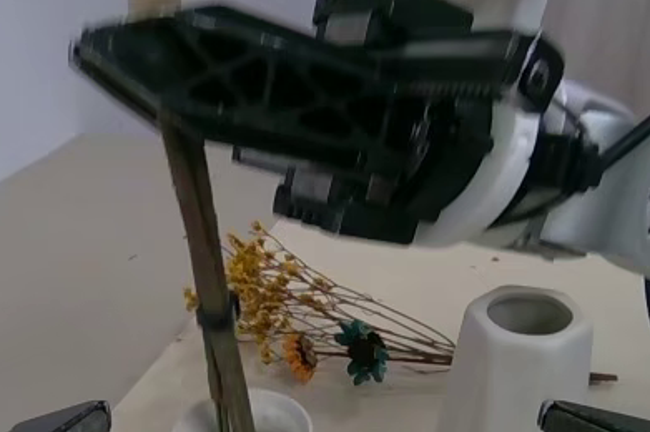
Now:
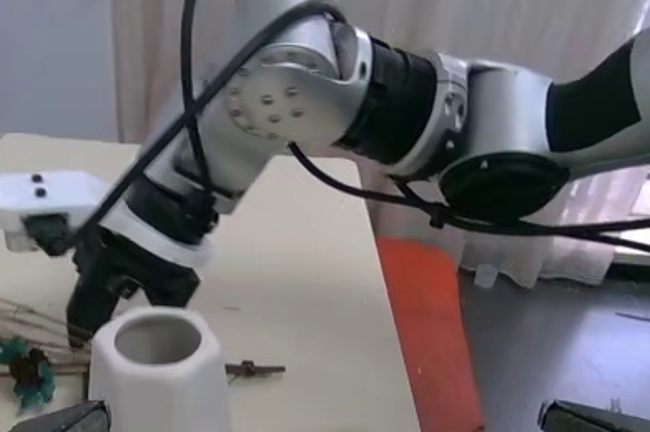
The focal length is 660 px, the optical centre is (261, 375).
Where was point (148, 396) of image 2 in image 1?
[516, 363]
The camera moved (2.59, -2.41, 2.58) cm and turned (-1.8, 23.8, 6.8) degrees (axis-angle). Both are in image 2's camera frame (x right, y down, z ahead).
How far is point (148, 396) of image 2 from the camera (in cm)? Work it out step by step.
Same point in image 1: (516, 363)
Lens distortion: small
Without the rotation = (516, 363) rotated by (1.8, -23.8, -6.8) degrees = (227, 331)
Parallax in x = 227 - 148 = 79 px
Pixels from centre = 227 - 261 = -34 px
Depth = (focal length * move right - pixels from centre * move ahead) / parallax = (660 * 2.59 - (-34) * 2.58) / 79 = (1709.4 - (-87.72)) / 79 = 1797.12 / 79 = 22.7 cm
